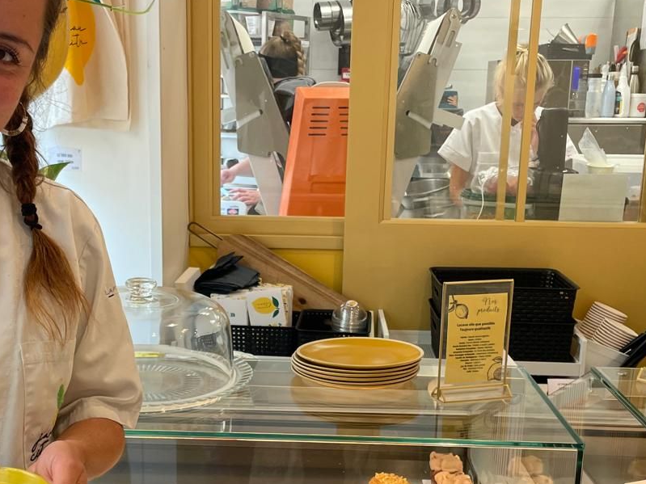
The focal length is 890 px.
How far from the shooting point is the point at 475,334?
1.71 meters

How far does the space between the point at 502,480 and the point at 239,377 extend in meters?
0.59

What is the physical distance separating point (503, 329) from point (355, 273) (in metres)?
2.16

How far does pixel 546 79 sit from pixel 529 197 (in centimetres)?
49

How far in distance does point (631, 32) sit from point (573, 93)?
0.33 meters

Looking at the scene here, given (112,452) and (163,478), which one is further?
(163,478)

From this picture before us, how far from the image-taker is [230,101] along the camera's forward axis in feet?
12.9

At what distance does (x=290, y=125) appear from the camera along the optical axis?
13.0 ft

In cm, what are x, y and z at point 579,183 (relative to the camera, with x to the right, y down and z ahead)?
(109, -24, 392)

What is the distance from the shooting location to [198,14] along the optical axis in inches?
151

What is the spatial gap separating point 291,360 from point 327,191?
6.82 ft

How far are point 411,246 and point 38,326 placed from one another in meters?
2.88

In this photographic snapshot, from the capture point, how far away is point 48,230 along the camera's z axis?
1144mm

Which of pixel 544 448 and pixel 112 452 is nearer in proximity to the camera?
pixel 112 452

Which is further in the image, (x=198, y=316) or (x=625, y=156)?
(x=625, y=156)

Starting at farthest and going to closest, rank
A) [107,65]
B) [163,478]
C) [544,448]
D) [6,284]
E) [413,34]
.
[413,34], [107,65], [163,478], [544,448], [6,284]

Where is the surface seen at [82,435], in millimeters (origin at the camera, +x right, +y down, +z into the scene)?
(-319, 256, 1137)

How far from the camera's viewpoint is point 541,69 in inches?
151

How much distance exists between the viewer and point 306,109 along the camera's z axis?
3.91 meters

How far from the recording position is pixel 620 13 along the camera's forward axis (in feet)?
12.5

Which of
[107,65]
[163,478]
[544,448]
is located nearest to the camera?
[544,448]

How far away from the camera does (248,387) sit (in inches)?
70.8

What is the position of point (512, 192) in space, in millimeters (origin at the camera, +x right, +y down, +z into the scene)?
(804, -203, 3903)
